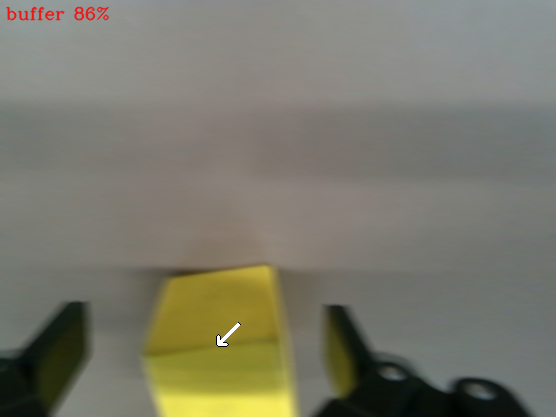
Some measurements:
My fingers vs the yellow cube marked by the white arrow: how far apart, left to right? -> right 4 mm
